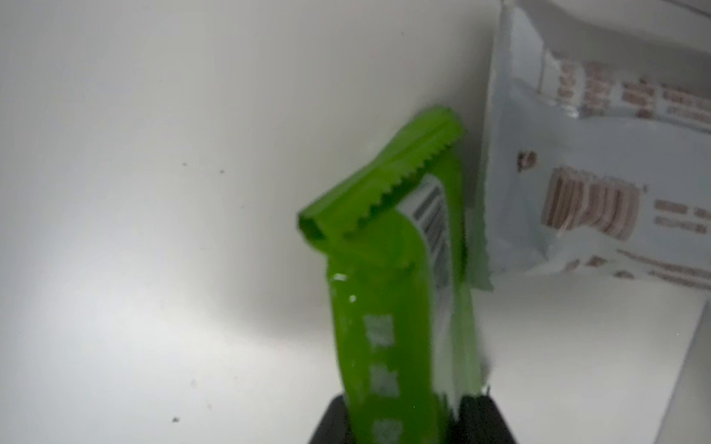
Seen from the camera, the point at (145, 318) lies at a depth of 12.0 centimeters.
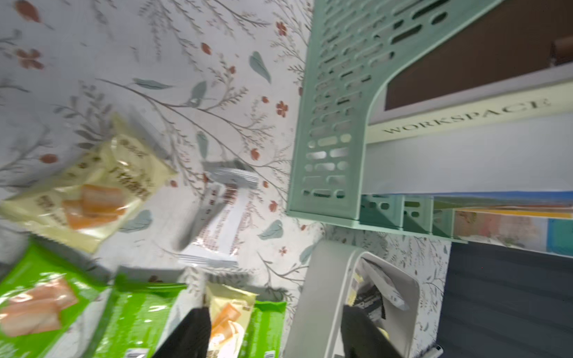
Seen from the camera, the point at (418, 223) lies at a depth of 31.1 centimeters.
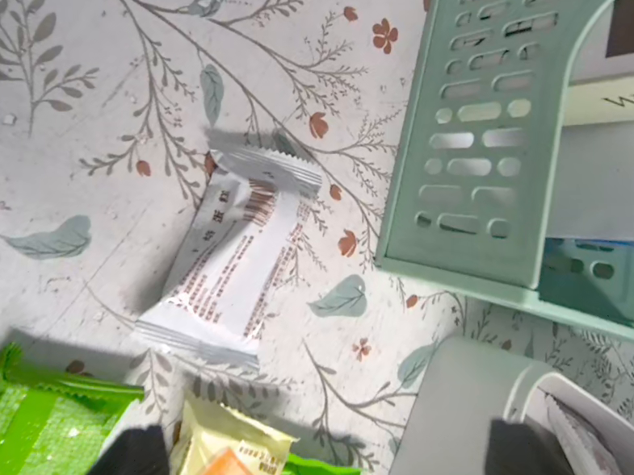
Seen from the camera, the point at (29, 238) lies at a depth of 19.0 centimeters.
